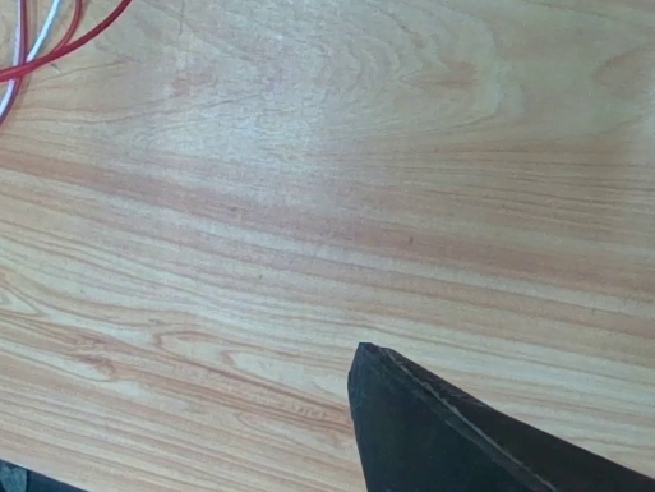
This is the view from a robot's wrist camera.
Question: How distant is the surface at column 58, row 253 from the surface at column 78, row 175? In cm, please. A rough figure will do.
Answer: 3 cm.

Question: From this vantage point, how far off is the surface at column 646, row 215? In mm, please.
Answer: 221 mm.

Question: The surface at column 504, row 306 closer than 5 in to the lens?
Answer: No.

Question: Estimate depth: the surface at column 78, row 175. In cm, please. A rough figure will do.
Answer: 26 cm.

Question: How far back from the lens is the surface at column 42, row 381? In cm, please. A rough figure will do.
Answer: 29 cm.

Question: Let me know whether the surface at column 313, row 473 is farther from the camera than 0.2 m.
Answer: Yes.

